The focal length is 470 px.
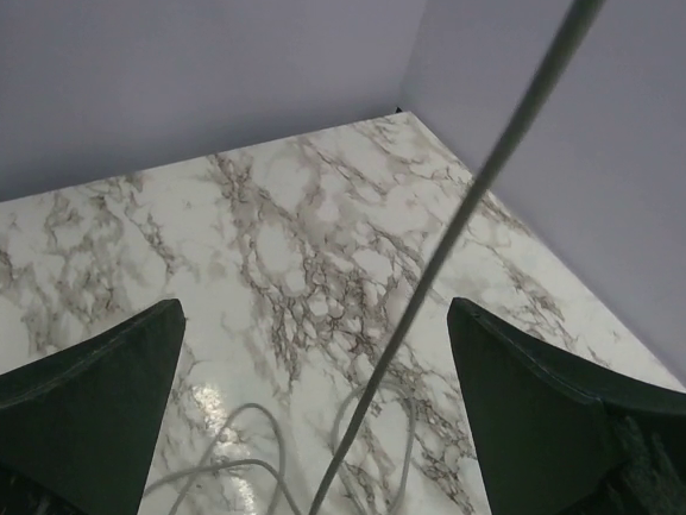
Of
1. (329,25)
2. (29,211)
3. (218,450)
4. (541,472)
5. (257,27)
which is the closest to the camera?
(541,472)

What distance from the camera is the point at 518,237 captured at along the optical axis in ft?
2.19

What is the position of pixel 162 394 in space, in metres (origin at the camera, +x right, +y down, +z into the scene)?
(-0.051, 0.038, 0.130)

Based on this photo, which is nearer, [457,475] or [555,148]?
[457,475]

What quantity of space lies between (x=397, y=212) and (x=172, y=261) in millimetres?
307

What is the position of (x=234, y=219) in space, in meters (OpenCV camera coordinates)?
(-0.140, -0.049, 0.599)

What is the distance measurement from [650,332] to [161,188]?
2.129ft

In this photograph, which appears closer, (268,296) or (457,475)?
(457,475)

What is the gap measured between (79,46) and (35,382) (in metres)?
0.55

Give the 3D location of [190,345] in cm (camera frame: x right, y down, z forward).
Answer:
(-15.8, 9.1, 48.2)

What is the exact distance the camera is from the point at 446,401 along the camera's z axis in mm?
492

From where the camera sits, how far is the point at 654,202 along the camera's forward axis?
533mm

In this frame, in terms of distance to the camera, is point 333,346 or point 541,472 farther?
point 333,346

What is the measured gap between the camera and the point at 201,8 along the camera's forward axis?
54.9 cm

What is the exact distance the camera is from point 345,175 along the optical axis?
27.06 inches

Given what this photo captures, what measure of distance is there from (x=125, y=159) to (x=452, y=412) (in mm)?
529

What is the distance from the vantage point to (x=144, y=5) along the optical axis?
1.682ft

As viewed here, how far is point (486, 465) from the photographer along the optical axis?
0.380 ft

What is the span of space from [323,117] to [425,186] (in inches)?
8.48

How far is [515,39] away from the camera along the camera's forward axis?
618 mm

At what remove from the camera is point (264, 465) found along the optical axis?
42.3 cm

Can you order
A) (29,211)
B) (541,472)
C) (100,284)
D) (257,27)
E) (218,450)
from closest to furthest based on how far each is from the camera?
(541,472), (218,450), (100,284), (29,211), (257,27)

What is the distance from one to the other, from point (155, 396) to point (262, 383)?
1.174 feet
